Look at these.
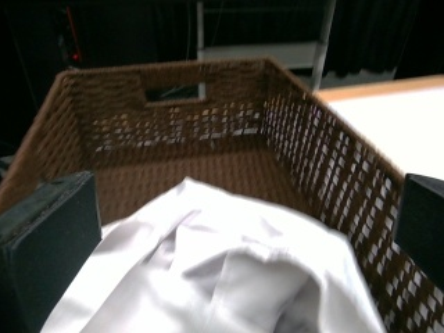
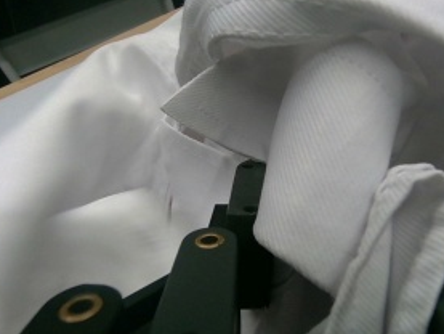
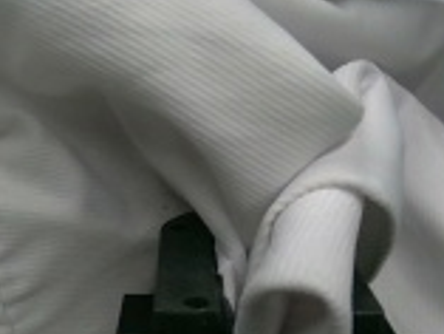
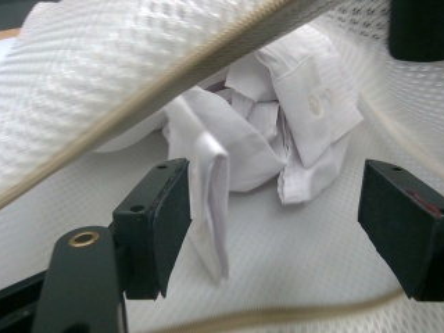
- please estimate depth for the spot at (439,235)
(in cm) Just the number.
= 6.3
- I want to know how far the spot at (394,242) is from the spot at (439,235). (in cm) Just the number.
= 1.6
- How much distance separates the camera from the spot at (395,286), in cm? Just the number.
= 13.8
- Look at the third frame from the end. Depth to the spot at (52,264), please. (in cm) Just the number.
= 22.4
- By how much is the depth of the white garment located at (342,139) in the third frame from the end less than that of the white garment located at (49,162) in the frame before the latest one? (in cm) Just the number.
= 2.5
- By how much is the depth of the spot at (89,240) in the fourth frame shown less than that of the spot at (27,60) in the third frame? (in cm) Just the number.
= 2.5
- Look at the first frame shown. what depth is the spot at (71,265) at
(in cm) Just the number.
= 7.6
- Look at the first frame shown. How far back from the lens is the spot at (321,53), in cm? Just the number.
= 172.4
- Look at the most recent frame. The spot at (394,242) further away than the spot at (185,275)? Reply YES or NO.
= NO.
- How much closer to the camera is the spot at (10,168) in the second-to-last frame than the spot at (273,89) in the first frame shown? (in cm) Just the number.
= 28.4
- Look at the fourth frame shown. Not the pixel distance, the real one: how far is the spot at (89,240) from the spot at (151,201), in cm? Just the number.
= 1.5
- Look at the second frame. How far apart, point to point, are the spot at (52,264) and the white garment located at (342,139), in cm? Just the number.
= 20.8
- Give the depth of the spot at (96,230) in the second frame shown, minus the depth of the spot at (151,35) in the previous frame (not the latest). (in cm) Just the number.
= 14.3
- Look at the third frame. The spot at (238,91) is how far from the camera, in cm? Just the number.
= 8.4
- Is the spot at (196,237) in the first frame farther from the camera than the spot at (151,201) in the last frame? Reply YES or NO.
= YES.
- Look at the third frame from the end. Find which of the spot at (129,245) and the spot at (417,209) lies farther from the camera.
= spot at (129,245)
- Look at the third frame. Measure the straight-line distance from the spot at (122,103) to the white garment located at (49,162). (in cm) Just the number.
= 2.0
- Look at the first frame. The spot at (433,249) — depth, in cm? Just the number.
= 7.8
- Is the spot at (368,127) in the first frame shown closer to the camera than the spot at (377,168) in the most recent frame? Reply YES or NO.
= NO.
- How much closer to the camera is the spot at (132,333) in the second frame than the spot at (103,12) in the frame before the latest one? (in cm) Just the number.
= 2.0
